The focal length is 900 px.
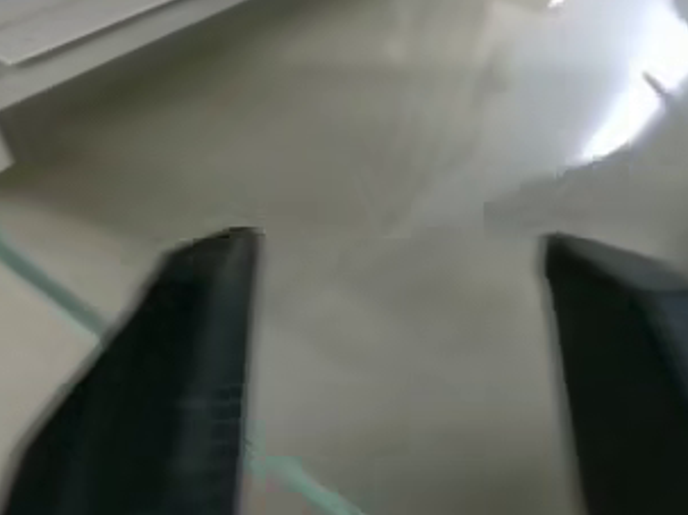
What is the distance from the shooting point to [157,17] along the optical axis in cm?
18.1

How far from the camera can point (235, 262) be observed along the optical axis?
0.089 meters

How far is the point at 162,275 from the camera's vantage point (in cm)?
8.5

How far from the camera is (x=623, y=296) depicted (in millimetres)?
81

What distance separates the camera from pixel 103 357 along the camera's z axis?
0.075 metres

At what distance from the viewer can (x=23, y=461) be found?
69mm
